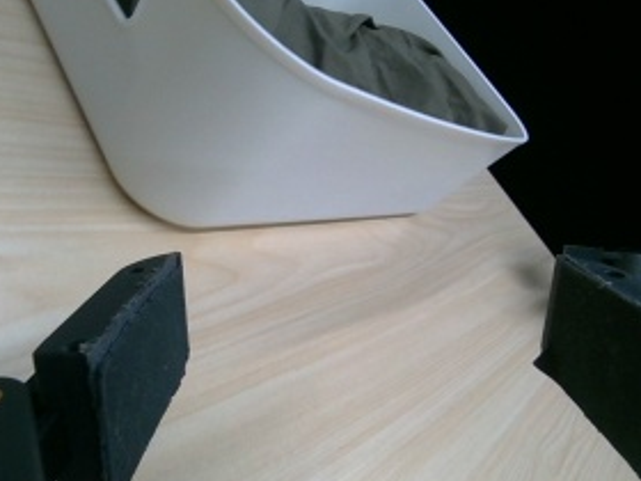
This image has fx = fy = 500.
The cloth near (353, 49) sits 32.8 centimetres from the camera.
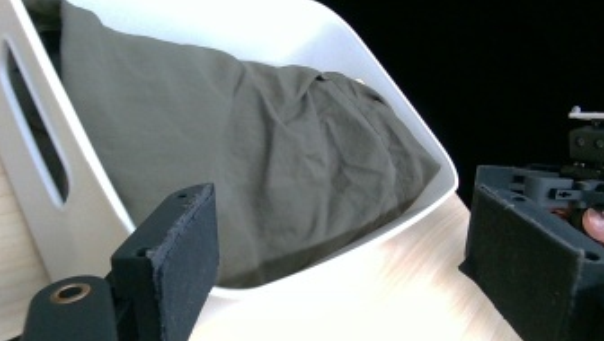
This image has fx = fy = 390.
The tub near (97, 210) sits 12.2 centimetres from the camera.
